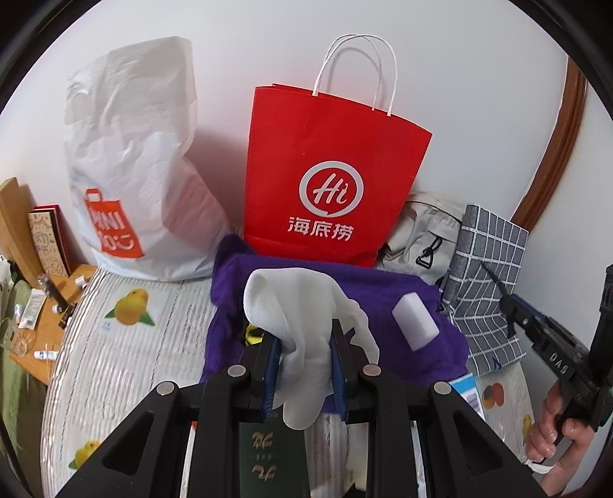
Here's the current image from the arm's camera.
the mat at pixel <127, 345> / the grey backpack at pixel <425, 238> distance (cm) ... 50.4
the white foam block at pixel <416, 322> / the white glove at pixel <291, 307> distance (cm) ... 28.1
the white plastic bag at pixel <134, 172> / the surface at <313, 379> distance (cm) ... 23.3
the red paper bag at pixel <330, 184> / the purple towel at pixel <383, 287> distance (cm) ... 20.7
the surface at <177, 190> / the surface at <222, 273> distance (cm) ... 14.1
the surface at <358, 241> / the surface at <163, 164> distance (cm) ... 29.0
